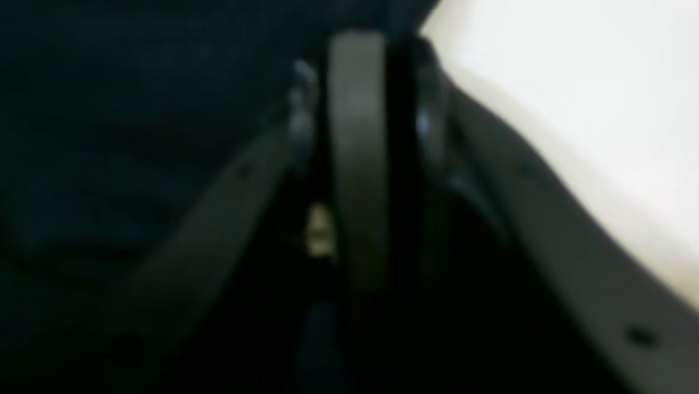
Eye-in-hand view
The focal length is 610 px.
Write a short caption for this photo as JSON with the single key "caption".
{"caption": "A blurry close-up of dark gripper parts against dark material and a bright background"}
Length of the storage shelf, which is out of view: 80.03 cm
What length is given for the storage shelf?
80.03 cm
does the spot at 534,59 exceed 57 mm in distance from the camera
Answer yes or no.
Yes.
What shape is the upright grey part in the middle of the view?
It is a long, narrow vertical bar.
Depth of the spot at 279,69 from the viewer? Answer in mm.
105 mm.
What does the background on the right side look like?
a plain, bright white area
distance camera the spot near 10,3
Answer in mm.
108 mm.
